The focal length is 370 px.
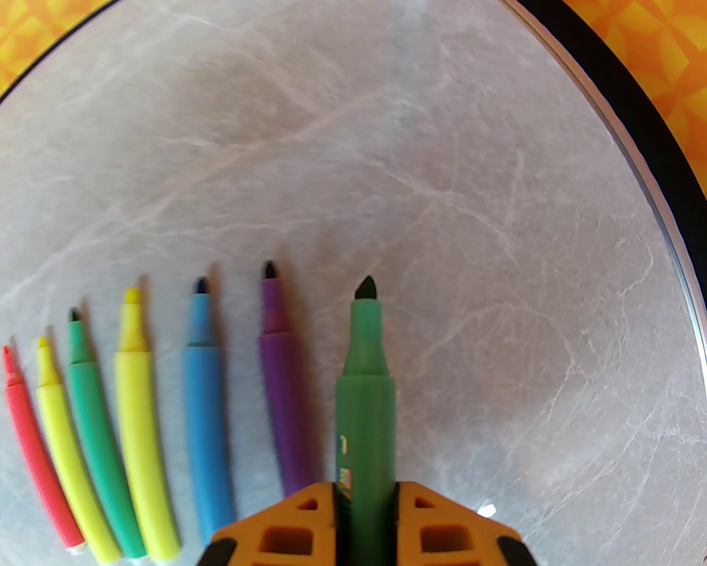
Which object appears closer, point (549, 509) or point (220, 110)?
point (549, 509)

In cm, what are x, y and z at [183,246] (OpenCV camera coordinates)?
(-7.2, -2.4, 14.0)

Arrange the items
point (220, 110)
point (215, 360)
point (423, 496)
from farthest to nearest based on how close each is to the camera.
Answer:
point (220, 110)
point (215, 360)
point (423, 496)

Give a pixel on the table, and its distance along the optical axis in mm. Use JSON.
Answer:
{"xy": [442, 194], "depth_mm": 141}

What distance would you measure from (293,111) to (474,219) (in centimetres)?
9.1

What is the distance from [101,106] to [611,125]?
11.54 inches

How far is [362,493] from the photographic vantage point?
7.6 centimetres

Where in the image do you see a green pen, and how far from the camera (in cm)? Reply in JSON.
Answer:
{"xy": [364, 387], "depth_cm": 8.3}

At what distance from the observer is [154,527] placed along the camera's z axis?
0.114 metres

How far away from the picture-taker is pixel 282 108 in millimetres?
147

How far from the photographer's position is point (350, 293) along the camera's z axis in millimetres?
137

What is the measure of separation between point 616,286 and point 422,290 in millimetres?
93

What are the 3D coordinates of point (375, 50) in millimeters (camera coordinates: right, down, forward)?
(9, -125, 151)

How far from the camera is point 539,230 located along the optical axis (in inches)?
5.46

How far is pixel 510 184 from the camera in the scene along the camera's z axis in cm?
14.1

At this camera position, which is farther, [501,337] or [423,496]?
[501,337]

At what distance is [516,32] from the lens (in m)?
0.153

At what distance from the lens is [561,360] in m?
0.133

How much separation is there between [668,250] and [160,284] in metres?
0.247
